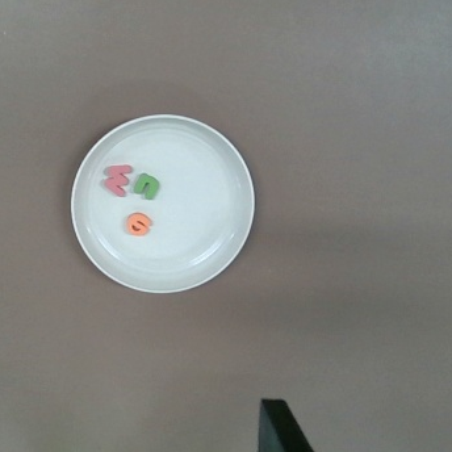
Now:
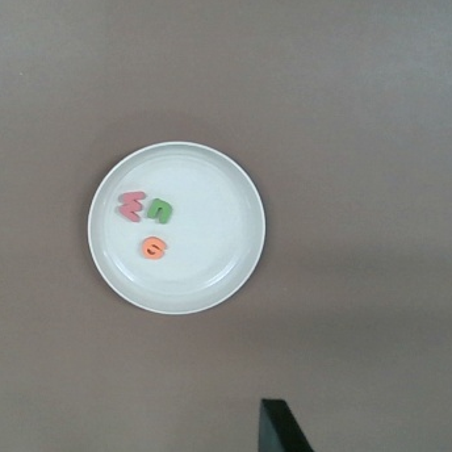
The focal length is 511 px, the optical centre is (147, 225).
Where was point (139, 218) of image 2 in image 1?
[125, 193]
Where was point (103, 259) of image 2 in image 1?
[86, 234]
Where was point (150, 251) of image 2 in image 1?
[135, 227]
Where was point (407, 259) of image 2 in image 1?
[394, 245]
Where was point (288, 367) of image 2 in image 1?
[269, 348]
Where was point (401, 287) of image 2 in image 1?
[385, 272]
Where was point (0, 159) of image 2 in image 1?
out of view
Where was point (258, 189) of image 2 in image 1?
[248, 167]
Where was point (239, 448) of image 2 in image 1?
[216, 427]
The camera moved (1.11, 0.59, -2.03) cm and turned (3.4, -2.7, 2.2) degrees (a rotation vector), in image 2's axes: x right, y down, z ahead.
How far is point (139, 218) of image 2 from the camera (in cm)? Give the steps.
Match in image 1: (125, 193)
Lens distortion: small
Corrected for the turn = (125, 193) rotated by (-3.4, 2.7, -2.2) degrees = (148, 224)
Disparity in x = 148 - 139 = 9 px, too small to triangulate
Depth by eye ≈ 58.6 cm
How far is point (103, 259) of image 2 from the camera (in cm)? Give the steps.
Match in image 1: (86, 234)
Lens distortion: small
Corrected for the turn = (86, 234) rotated by (-3.4, 2.7, -2.2) degrees = (111, 266)
Disparity in x = 111 - 103 = 8 px, too small to triangulate
Depth by eye ≈ 58.7 cm
